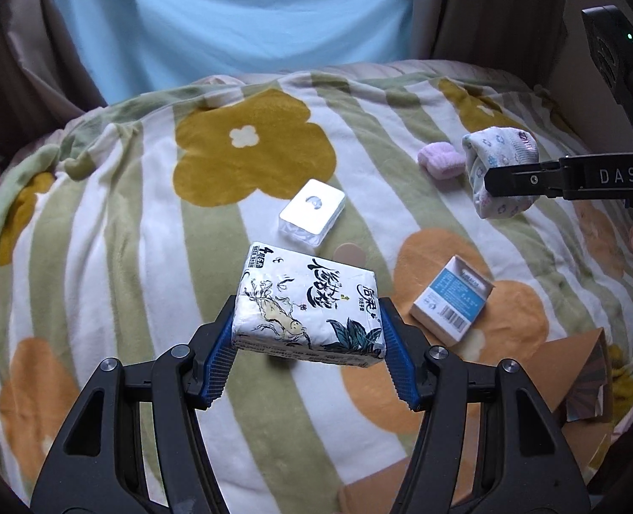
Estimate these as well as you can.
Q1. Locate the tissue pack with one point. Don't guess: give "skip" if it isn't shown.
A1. 308,311

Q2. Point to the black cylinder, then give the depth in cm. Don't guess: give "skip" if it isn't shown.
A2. skip

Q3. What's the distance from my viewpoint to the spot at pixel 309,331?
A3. Estimated at 9.4 centimetres.

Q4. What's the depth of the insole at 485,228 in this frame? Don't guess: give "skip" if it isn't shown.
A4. skip

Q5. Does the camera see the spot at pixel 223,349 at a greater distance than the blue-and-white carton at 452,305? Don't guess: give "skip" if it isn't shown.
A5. nope

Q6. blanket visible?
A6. yep

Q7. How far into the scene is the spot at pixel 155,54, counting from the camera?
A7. 52.9 centimetres from the camera.

